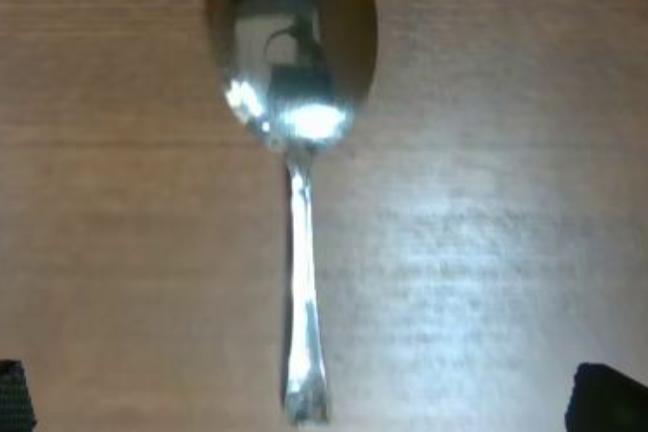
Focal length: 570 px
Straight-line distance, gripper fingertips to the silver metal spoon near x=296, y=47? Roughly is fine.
0.09 metres
